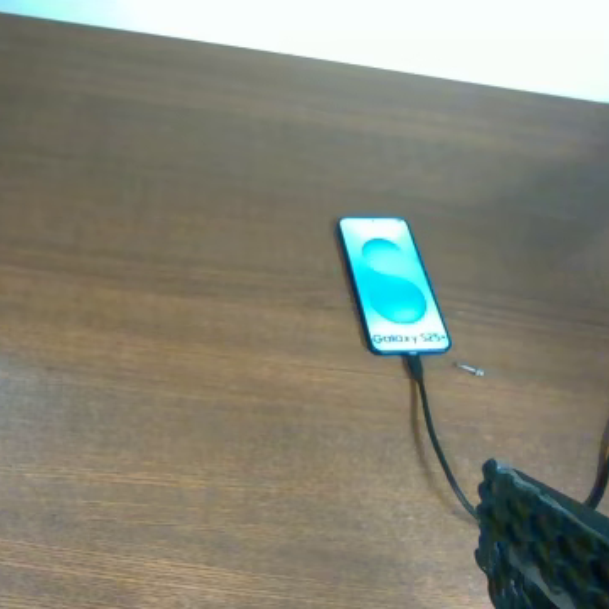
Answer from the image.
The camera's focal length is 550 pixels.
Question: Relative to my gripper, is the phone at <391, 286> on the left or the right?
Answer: right

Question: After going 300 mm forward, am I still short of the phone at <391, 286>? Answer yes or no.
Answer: yes

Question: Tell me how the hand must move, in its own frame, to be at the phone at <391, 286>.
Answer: right by 154 mm, down by 138 mm, forward by 399 mm

